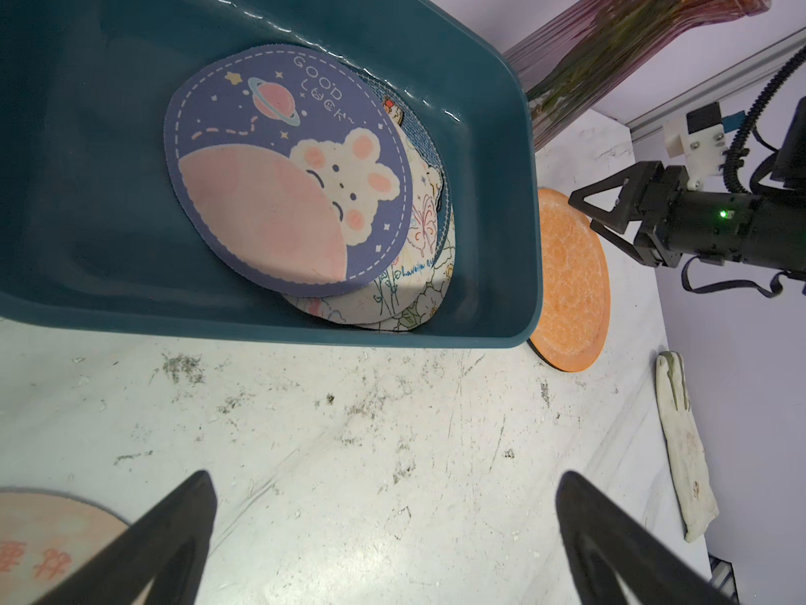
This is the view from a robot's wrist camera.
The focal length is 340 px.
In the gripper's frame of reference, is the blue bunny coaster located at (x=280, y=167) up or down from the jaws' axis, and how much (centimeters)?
5.8 centimeters up
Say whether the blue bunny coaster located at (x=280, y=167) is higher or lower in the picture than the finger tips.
Higher
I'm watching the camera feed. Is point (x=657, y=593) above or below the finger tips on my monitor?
Below
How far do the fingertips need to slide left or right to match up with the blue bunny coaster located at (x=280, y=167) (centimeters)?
7.5 centimeters to the left
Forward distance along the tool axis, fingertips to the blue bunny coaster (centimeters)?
Roughly 17.9 centimeters
